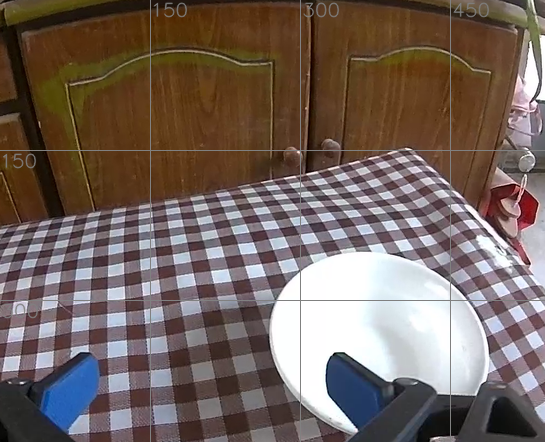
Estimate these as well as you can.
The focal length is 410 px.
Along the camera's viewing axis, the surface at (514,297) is 32.2 cm out.
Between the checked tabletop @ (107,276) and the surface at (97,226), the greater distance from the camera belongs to the surface at (97,226).
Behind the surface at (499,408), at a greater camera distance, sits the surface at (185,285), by 25.0 cm.
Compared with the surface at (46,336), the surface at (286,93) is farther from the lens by 24.7 cm.
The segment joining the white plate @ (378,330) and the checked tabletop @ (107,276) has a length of 23.7 cm.
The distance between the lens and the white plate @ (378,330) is 29.3 cm.
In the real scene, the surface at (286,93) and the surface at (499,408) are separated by 49.4 cm, point to point.
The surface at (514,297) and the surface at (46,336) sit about 41.4 cm from each other.
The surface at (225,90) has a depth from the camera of 50.6 cm.
